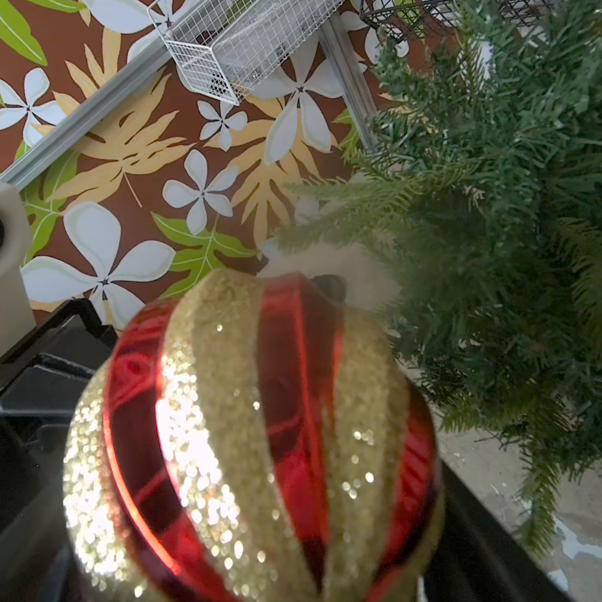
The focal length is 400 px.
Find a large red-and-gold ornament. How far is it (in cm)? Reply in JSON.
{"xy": [251, 470], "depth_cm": 5.9}
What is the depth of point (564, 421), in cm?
22.3
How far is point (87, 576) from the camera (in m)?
0.060
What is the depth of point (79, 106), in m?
0.596
